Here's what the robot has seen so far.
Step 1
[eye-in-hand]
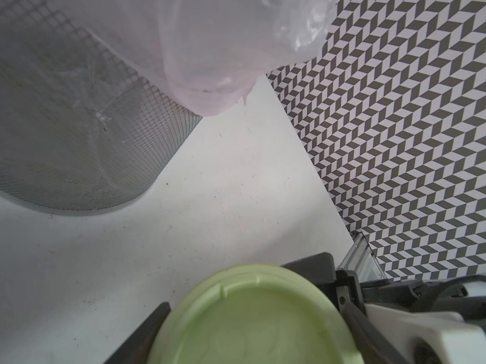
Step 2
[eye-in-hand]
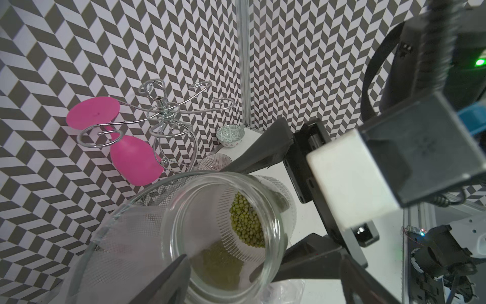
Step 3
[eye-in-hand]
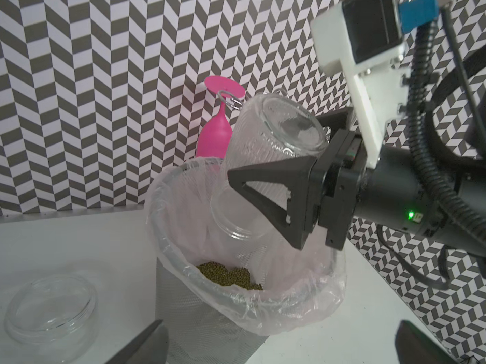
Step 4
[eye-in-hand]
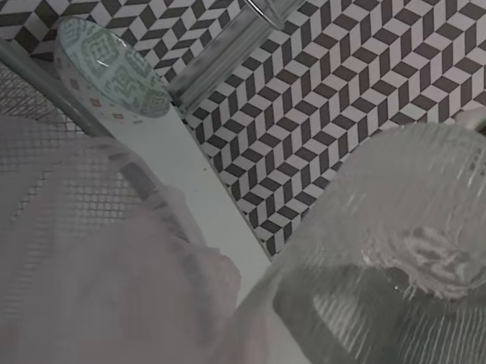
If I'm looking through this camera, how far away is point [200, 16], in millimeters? 746 millimetres.
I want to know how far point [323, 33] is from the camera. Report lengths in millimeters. 757 millimetres.
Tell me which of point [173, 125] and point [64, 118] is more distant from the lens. Point [173, 125].
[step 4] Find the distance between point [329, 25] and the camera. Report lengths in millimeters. 752 millimetres.
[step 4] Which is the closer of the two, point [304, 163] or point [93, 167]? Point [93, 167].
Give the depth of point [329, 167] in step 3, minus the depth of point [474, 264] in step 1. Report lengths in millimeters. -344 millimetres.
